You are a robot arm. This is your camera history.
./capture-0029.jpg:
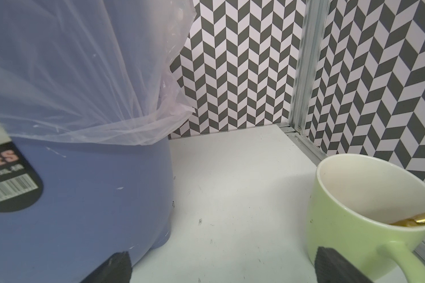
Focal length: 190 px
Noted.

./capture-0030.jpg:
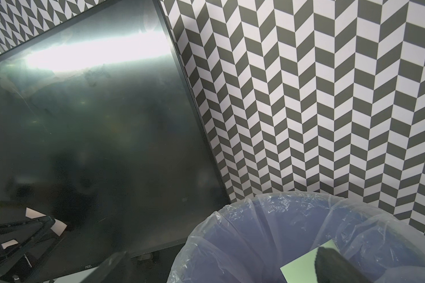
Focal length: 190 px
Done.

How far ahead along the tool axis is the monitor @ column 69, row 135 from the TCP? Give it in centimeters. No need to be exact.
About 20 cm
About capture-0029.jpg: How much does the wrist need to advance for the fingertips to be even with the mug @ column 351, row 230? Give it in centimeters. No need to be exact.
About 4 cm
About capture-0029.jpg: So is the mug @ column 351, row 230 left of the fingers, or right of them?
Right
